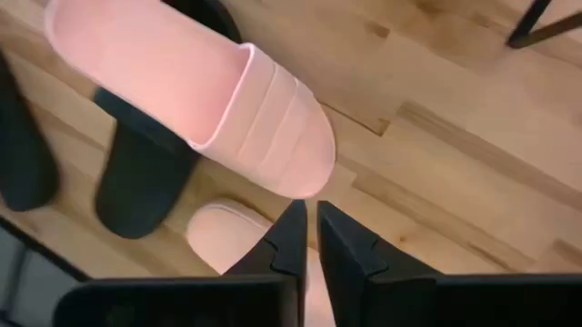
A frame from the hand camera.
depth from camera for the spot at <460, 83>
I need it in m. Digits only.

0.264

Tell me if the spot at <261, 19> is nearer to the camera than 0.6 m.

Yep

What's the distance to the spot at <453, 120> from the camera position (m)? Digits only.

0.272

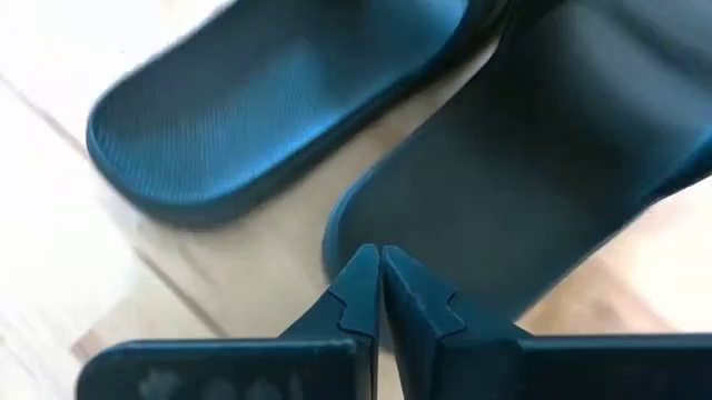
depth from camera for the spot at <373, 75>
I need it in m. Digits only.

0.171

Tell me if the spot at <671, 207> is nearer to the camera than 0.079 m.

Nope

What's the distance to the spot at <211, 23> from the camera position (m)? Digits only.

0.175

